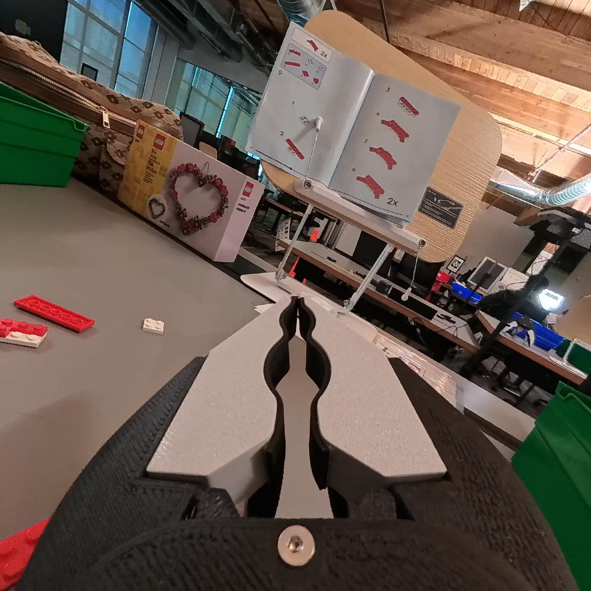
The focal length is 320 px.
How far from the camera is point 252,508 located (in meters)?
0.161

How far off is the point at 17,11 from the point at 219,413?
6606 millimetres

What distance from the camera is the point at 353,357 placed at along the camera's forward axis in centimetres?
9.5

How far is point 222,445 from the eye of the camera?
0.067 metres

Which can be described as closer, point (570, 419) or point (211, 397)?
point (211, 397)

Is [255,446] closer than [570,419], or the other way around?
[255,446]

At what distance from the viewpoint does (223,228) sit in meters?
0.508

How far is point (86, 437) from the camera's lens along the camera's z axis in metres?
0.159

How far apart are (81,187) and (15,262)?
1.185ft

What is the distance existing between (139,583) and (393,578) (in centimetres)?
3.7

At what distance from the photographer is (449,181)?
1.636 feet

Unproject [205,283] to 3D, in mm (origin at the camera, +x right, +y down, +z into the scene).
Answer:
(-120, -13, 427)

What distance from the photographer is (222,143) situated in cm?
527.2

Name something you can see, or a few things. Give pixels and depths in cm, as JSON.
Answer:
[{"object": "loose red plate", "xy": [53, 313], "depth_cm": 23.2}, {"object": "instruction booklet", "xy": [350, 129], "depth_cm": 46.2}, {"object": "small white plate", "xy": [153, 325], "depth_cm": 27.7}, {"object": "grey table", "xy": [93, 235], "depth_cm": 40.9}, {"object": "red-and-white sub-assembly", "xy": [10, 331], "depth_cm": 19.9}]

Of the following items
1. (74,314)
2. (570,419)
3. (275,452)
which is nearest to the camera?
(275,452)

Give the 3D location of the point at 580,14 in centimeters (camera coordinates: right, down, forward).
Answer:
(267.2, -260.2, 322.2)

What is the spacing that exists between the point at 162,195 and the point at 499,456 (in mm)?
586

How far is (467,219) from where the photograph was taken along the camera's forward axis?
0.511 meters
